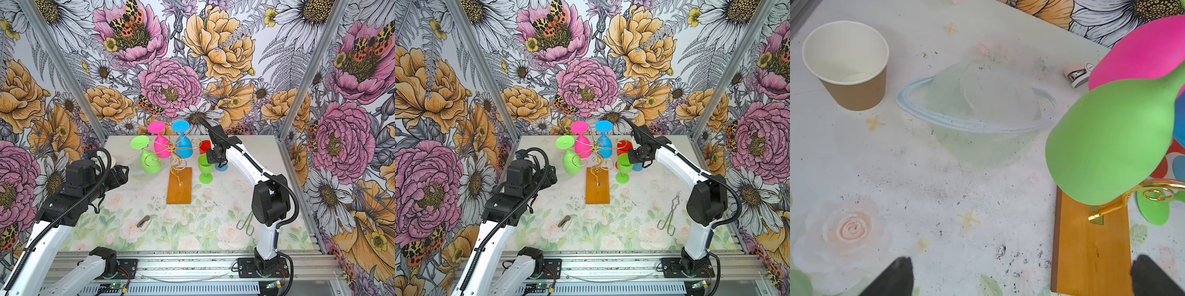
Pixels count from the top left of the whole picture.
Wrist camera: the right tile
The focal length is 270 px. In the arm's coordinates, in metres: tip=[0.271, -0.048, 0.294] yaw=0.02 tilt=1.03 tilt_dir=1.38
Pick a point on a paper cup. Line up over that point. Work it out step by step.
Paper cup: pixel (846, 65)
Spot straight below the gripper: (944, 286)
Offset right in the picture ≈ -0.167 m
Offset up in the picture ≈ 0.246 m
Picture right, in the arm's axes = (cos(yaw), sin(yaw)) = (cos(0.02), sin(0.02)) = (1.000, 0.020)
Picture up, in the arm's axes = (-sin(yaw), cos(yaw)) = (-0.020, 1.000)
Move = offset right × picture right + offset up × picture up = -0.167 × (1.000, 0.020) + 0.246 × (-0.020, 1.000) = (-0.172, 0.243) m
New position = tip + move = (0.271, -0.048) + (-0.172, 0.243) = (0.099, 0.195) m
Length of the move = √((-0.172)² + 0.243²) = 0.298 m
Lined up before the move (within 0.02 m)? 0.298 ≥ 0.02, so no
